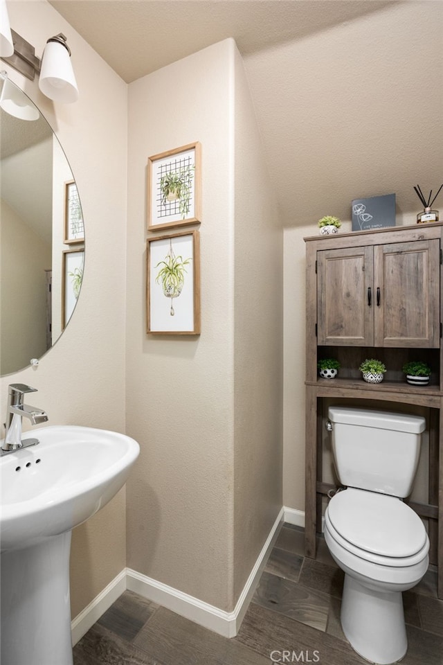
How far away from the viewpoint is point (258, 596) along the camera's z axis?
150 centimetres

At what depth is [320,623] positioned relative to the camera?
1357 millimetres

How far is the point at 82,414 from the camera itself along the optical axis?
1298 millimetres

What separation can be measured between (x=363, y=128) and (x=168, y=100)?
37.3 inches

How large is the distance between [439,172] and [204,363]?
1.58 m

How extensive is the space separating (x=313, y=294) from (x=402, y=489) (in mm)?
1108

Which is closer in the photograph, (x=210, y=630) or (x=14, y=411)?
(x=14, y=411)

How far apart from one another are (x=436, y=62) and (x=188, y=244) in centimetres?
128

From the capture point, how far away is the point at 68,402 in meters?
1.24

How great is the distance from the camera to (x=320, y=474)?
199cm

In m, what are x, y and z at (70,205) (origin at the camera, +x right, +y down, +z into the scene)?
(-0.60, -0.50, 1.24)

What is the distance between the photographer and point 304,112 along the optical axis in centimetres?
153

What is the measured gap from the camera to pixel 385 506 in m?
1.45

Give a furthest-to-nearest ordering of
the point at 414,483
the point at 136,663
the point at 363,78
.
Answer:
the point at 414,483 → the point at 363,78 → the point at 136,663

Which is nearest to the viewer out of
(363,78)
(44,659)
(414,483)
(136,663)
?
(44,659)

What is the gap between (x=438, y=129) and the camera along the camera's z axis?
4.84 ft

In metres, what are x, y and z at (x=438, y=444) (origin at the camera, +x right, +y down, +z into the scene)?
(1.18, 0.61, 1.70)

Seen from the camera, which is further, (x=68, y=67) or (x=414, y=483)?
(x=414, y=483)

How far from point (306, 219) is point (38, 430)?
1.86m

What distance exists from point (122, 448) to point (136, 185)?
118cm

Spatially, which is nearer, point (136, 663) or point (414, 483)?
point (136, 663)

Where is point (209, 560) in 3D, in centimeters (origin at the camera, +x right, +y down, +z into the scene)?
(-5, 96, 131)

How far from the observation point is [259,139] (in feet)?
5.38
